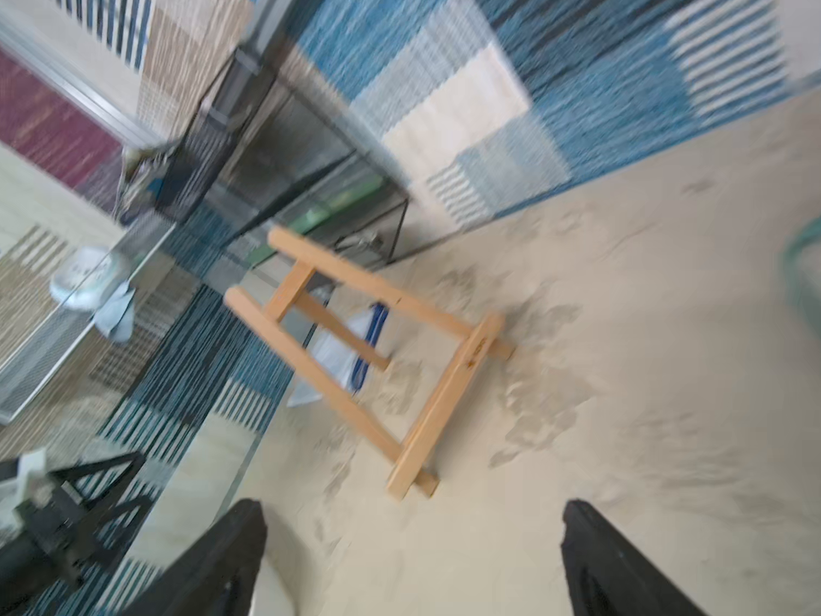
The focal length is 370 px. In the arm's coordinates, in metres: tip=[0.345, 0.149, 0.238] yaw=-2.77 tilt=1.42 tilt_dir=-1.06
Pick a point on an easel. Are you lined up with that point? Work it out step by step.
Easel: pixel (481, 341)
Where the gripper would land if it went straight down: below the image
Error right in the image ~ -0.050 m
Error up in the image ~ 0.232 m
Image right, in the arm's axes = (cos(yaw), sin(yaw)) = (cos(-2.77), sin(-2.77)) = (-0.932, -0.363)
Image up, in the arm's axes = (-sin(yaw), cos(yaw)) = (0.363, -0.932)
Move = error right * image right + error up * image up = -0.050 * (-0.932, -0.363) + 0.232 * (0.363, -0.932) = (0.131, -0.198) m
Target = tip + move = (0.345, 0.149) + (0.131, -0.198) = (0.476, -0.049) m
Distance to move = sqrt(0.131**2 + (-0.198)**2) = 0.237 m
Lined up (within 0.02 m)? 0.237 >= 0.02, so no
